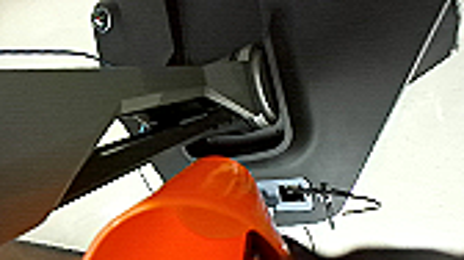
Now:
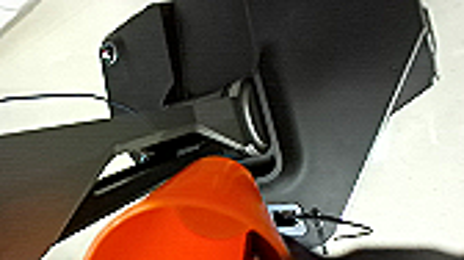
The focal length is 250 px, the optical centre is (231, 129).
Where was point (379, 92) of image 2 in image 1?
[399, 59]
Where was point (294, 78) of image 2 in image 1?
[307, 46]
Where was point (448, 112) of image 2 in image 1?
[457, 88]
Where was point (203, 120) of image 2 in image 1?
[211, 84]
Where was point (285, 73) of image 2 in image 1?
[298, 39]
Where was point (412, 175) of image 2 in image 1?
[415, 152]
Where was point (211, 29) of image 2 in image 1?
out of view
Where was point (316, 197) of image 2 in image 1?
[325, 172]
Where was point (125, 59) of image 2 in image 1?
[120, 25]
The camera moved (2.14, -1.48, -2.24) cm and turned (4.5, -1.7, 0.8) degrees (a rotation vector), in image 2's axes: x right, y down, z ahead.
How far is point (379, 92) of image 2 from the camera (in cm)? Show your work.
Same point in image 1: (399, 59)
Lens distortion: small
With the camera's turn undone = (399, 59) rotated by (-4.5, 1.7, -0.8) degrees = (406, 76)
Parallax in x = 406 - 379 = 27 px
Pixels from centre = 406 - 231 = 175 px
Depth = (focal length * move right - pixels from centre * move ahead) / parallax = (250 * 2.14 - 175 * (-2.24)) / 27 = (535 - (-392)) / 27 = 927 / 27 = 34.3 cm
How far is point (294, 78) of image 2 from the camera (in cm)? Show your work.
Same point in image 1: (307, 46)
Lens distortion: small
With the camera's turn undone = (307, 46) rotated by (-4.5, 1.7, -0.8) degrees = (312, 66)
Parallax in x = 312 - 294 = 18 px
Pixels from centre = 312 - 231 = 81 px
Depth = (focal length * move right - pixels from centre * move ahead) / parallax = (250 * 2.14 - 81 * (-2.24)) / 18 = (535 - (-181.44)) / 18 = 716.44 / 18 = 39.8 cm
